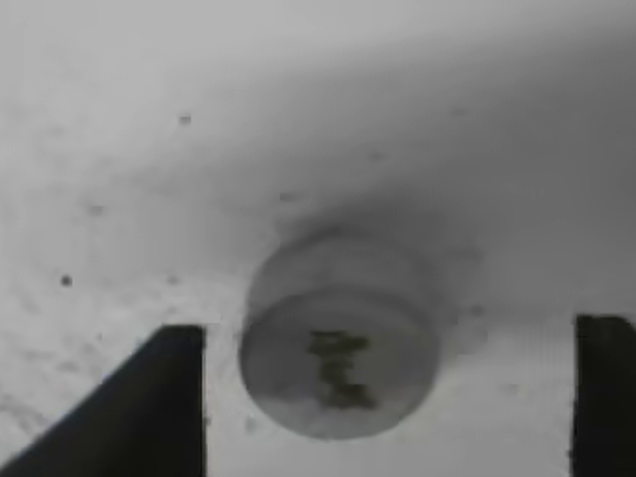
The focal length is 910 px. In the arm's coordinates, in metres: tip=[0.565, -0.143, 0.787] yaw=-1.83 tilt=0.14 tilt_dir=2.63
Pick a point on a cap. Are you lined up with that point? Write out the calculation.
Cap: at (340, 355)
Going straight down, the gripper lands at: (394, 368)
Gap right in the picture ≈ -0.008 m
Gap up in the picture ≈ 0.002 m
Picture right, in the arm's axes = (cos(yaw), sin(yaw)) = (cos(-1.83), sin(-1.83)) = (-0.256, -0.967)
Picture up, in the arm's axes = (-sin(yaw), cos(yaw)) = (0.967, -0.256)
Move = gap right × picture right + gap up × picture up = -0.008 × (-0.256, -0.967) + 0.002 × (0.967, -0.256) = (0.004, 0.007) m
New position = tip + move = (0.565, -0.143) + (0.004, 0.007) = (0.569, -0.136) m
Length of the move = √(0.004² + 0.007²) = 0.008 m
Lined up (within 0.02 m)? 0.008 < 0.02, so yes
